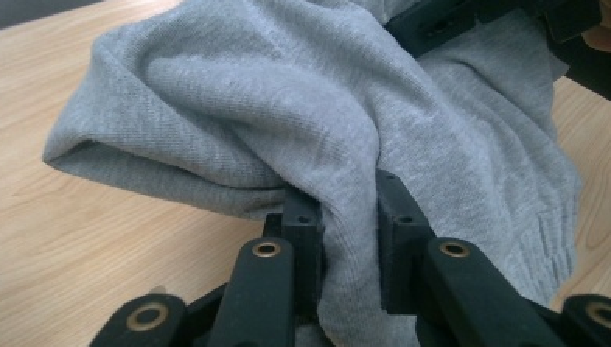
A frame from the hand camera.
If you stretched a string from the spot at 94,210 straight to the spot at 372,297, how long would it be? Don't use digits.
twenty centimetres
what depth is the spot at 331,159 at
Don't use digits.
nine centimetres
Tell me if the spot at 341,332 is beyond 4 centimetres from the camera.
yes
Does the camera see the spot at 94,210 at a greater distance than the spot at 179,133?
yes
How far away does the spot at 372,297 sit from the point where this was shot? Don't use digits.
eight centimetres
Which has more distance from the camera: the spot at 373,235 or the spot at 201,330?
the spot at 373,235
